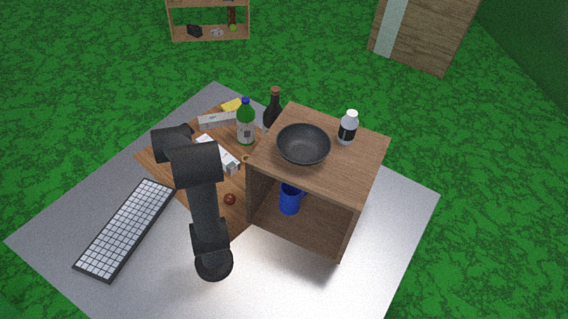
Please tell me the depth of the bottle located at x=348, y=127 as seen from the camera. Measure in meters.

1.01 m

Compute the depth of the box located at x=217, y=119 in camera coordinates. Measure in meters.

1.47 m

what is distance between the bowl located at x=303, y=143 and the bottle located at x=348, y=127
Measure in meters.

0.13 m

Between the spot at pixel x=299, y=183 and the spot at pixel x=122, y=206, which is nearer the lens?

the spot at pixel x=299, y=183

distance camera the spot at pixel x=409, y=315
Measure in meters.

1.81 m

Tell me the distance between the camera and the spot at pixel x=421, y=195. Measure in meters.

1.34 m

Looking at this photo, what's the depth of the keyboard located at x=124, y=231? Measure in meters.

1.16 m

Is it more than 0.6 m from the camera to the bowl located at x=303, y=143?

yes

